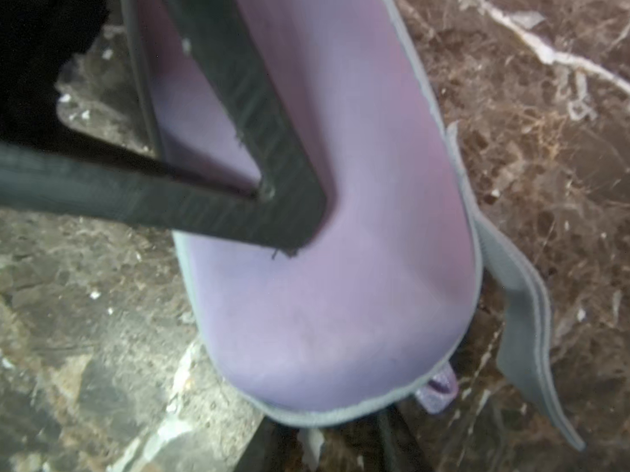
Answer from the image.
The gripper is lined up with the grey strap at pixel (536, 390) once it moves 2.8 inches right and 0.2 inches up.
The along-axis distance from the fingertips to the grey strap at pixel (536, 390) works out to 0.3 inches.
